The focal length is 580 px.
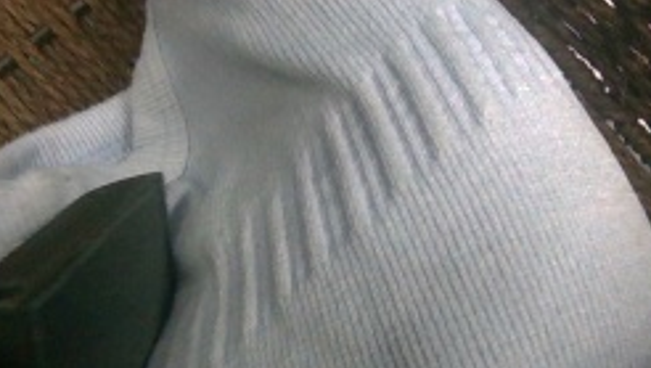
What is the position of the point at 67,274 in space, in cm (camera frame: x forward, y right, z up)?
(6.8, -3.0, -1.0)

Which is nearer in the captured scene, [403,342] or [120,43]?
[403,342]

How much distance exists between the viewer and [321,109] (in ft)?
0.280

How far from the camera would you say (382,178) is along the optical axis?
0.254ft

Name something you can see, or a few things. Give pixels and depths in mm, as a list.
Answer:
- pale blue knit garment (385, 215): 76 mm

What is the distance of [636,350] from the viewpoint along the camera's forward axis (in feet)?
0.240

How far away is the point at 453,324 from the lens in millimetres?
71

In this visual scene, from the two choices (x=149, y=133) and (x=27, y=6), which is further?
(x=27, y=6)

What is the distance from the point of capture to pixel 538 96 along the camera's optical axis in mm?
79

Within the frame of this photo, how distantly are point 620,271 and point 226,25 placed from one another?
0.233 feet

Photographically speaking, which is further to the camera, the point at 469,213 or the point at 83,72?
the point at 83,72

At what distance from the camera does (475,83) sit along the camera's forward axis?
7.8 centimetres

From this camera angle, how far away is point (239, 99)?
9.8 centimetres

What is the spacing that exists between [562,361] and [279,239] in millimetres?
41

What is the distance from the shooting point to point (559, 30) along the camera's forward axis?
0.459 feet

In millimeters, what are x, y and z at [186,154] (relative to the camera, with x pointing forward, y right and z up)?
(107, -25, 5)

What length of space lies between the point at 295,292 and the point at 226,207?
21 millimetres

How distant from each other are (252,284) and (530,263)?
3.9cm
